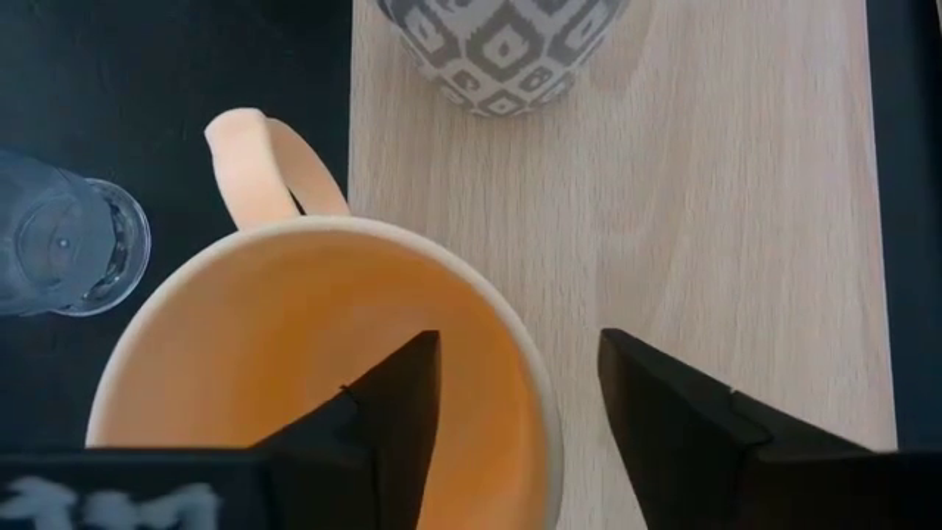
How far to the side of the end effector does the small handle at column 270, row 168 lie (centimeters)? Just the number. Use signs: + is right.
-5.4

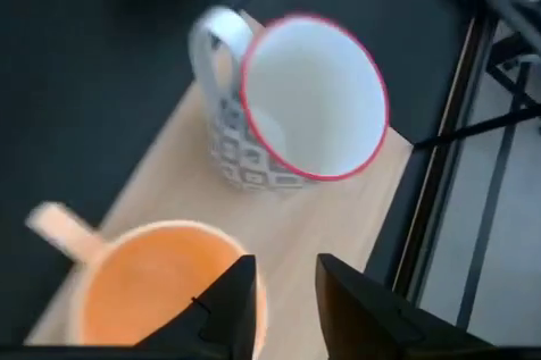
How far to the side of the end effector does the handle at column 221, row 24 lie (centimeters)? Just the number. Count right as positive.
-2.5

